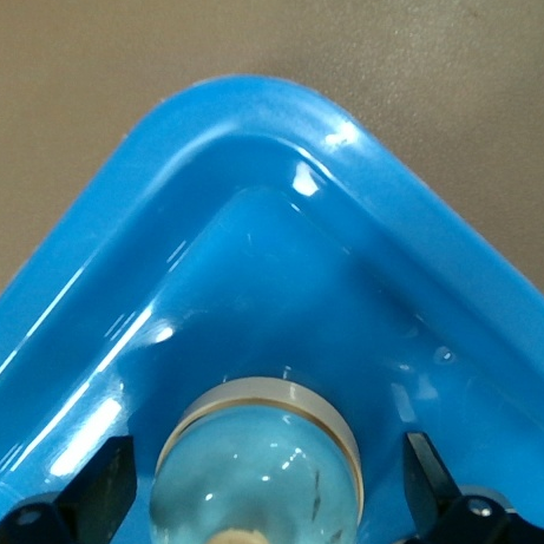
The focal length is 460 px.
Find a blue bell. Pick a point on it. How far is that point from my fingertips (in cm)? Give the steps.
Where the fingertips would meet: pixel (268, 443), depth ~ 16.4 cm
Blue bell: pixel (262, 476), depth ~ 11.3 cm
Forward = object depth - fingertip depth = 11.3 - 16.4 = -5.1 cm
Right of the fingertips ~ 0.2 cm
Down from the fingertips ~ -1.0 cm
Distance = sqrt(forward**2 + right**2 + down**2) = sqrt((-5.1)**2 + 0.2**2 + (-1.0)**2) = 5.2 cm
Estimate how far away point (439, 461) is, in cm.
12.7
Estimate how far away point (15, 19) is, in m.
0.14
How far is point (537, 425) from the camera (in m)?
0.14
